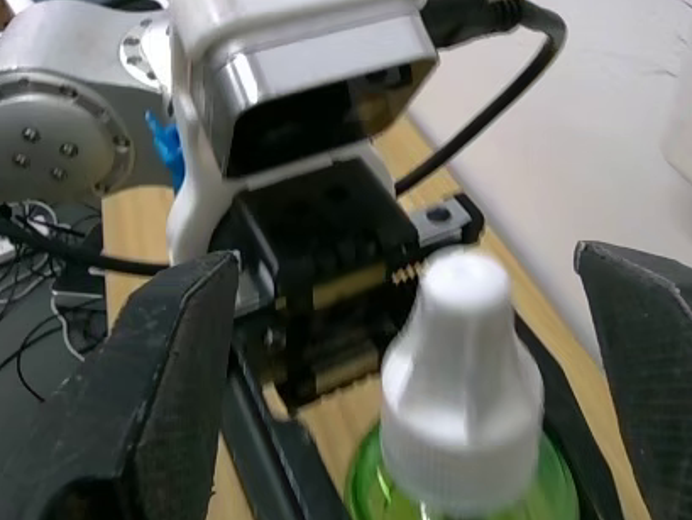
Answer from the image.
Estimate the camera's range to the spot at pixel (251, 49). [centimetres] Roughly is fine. 12cm
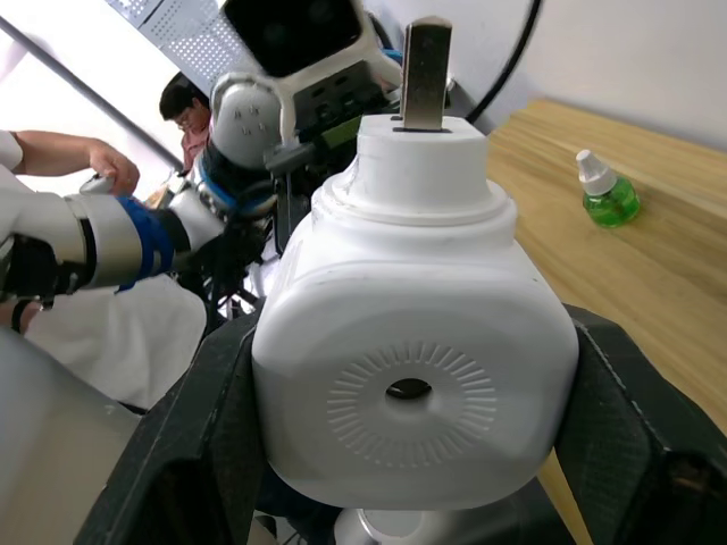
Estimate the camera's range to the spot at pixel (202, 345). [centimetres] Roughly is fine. 8cm
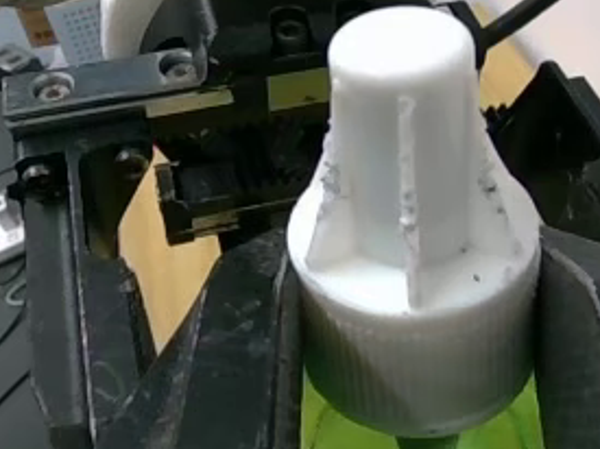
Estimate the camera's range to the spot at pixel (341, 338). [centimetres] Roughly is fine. 9cm
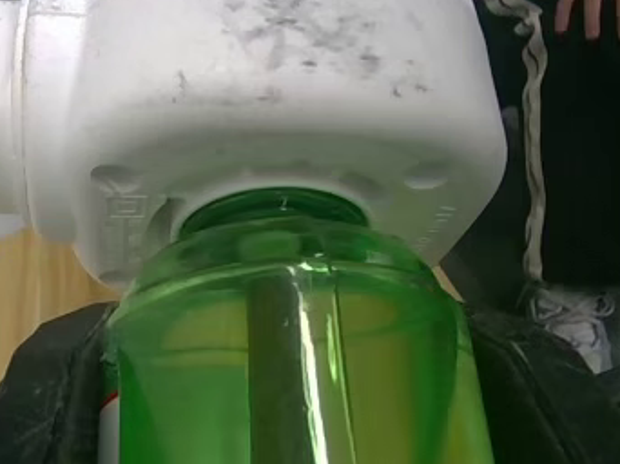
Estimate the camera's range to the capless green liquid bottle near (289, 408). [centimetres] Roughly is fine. 6cm
